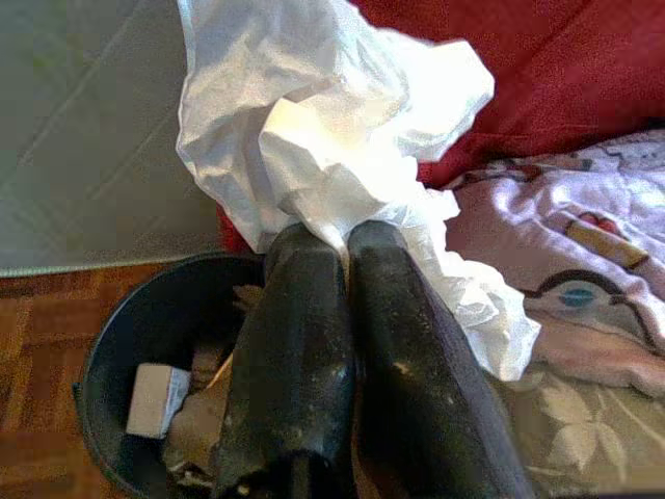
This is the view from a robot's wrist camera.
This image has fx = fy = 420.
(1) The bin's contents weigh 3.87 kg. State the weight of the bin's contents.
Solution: 3.87 kg
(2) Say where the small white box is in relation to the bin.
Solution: The small white box is in the bin.
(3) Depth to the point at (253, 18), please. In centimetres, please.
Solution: It's roughly 9.1 centimetres from the lens.
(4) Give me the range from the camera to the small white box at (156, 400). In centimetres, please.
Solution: It's about 49.7 centimetres away.
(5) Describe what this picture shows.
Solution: A dark gripper holds a crumpled white sheet near a dark bin on a wooden floor, with red and patterned fabrics alongside.
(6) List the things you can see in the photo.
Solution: A crumpled white sheet, a dark bin with rubbish in it, a red cloth, a patterned pink and white fabric, and a floral fabric are in view.
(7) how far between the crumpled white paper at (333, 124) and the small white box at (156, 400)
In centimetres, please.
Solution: Around 50.6 centimetres, point to point.
